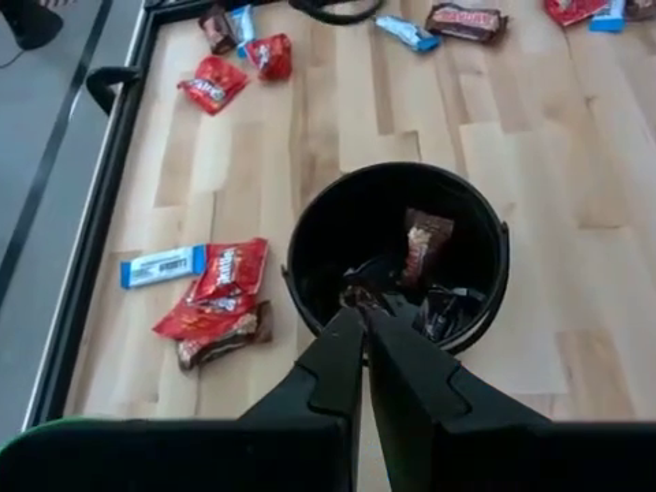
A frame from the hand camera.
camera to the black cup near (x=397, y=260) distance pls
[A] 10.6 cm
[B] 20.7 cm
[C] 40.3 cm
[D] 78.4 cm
C
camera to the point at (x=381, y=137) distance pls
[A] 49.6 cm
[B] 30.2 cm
A
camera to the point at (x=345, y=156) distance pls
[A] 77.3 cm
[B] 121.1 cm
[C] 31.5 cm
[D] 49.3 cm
D
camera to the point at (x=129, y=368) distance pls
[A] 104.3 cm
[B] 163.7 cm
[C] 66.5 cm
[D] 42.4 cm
D
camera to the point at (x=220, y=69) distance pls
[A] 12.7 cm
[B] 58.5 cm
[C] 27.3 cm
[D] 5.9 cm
B
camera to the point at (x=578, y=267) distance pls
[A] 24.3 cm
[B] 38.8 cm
B
